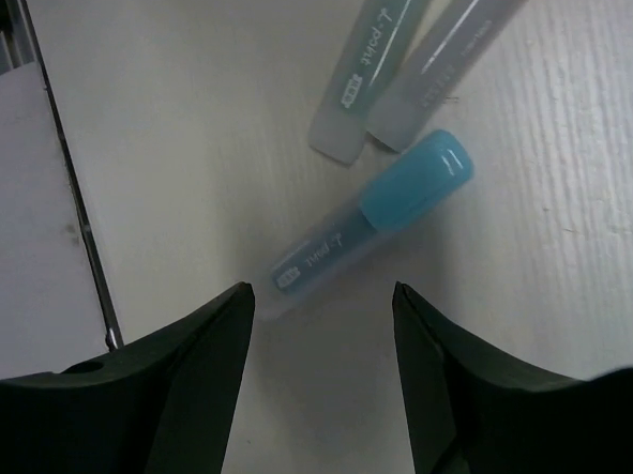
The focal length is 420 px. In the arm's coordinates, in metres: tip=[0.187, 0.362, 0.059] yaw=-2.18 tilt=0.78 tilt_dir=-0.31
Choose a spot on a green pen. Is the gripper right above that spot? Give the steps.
Green pen: at (394, 8)
Spot straight below the gripper: (355, 269)
Gap right in the image ~ 0.017 m
Gap up in the image ~ 0.106 m
Image right, in the arm's axes = (cos(yaw), sin(yaw)) = (cos(-2.18), sin(-2.18)) = (-0.572, -0.820)
Image up, in the arm's axes = (-sin(yaw), cos(yaw)) = (0.820, -0.572)
Move = gap right * image right + gap up * image up = 0.017 * (-0.572, -0.820) + 0.106 * (0.820, -0.572) = (0.077, -0.075) m
New position = tip + move = (0.187, 0.362) + (0.077, -0.075) = (0.264, 0.287) m
Length of the move = sqrt(0.077**2 + (-0.075)**2) = 0.107 m
Lined up (within 0.02 m)? 0.107 >= 0.02, so no
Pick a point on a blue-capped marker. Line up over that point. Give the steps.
Blue-capped marker: at (437, 166)
Spot straight below the gripper: (355, 269)
Gap right in the image ~ 0.037 m
Gap up in the image ~ 0.045 m
Image right, in the arm's axes = (cos(yaw), sin(yaw)) = (cos(-2.18), sin(-2.18)) = (-0.572, -0.820)
Image up, in the arm's axes = (-sin(yaw), cos(yaw)) = (0.820, -0.572)
Move = gap right * image right + gap up * image up = 0.037 * (-0.572, -0.820) + 0.045 * (0.820, -0.572) = (0.016, -0.056) m
New position = tip + move = (0.187, 0.362) + (0.016, -0.056) = (0.203, 0.306) m
Length of the move = sqrt(0.016**2 + (-0.056)**2) = 0.058 m
Lined up before moving (within 0.02 m)? 0.058 >= 0.02, so no
